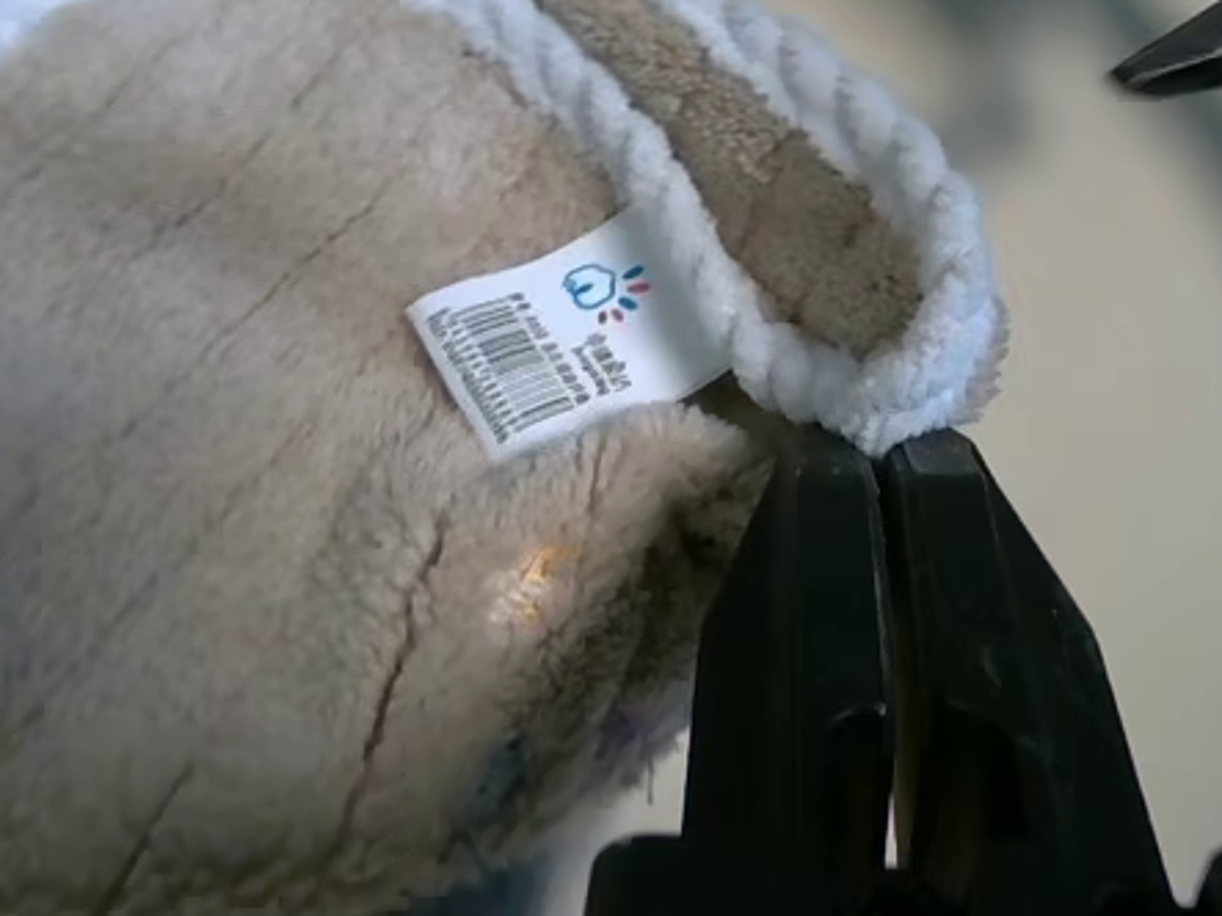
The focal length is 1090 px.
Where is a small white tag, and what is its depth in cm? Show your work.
Location: (539, 337)
Opposite edges: (450, 390), (686, 291)
Apparent size = √((686 - 450)² + (390 - 291)²) = 256 px
Actual size ≈ 3.1 cm
Depth = focal length · actual size / apparent size = 1090 · 3.1 / 256 = 13.2 cm
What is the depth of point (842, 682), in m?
0.078
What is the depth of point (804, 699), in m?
0.076
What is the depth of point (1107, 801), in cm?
7.0
